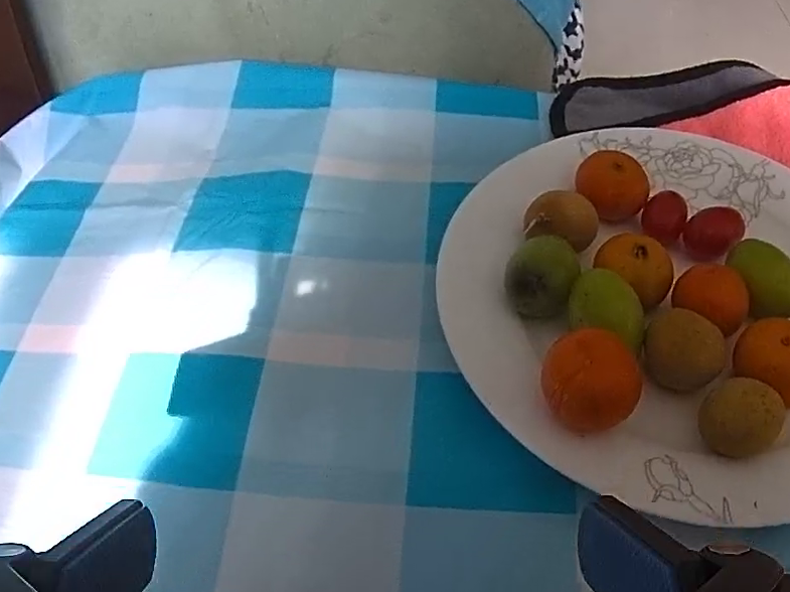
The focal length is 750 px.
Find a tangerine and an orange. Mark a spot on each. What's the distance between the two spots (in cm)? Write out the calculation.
Tangerine: at (610, 179), depth ≈ 29.6 cm
Orange: at (588, 371), depth ≈ 22.6 cm
Difference in the image plane ≈ 8.1 cm
Depth difference = 29.6 - 22.6 = 7.0 cm
Distance = sqrt(difference in the image plane^2 + depth difference^2) = sqrt(8.1^2 + 7.0^2) = 10.7 cm
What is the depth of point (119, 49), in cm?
41.5
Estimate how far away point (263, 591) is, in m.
0.22
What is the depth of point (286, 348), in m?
0.28
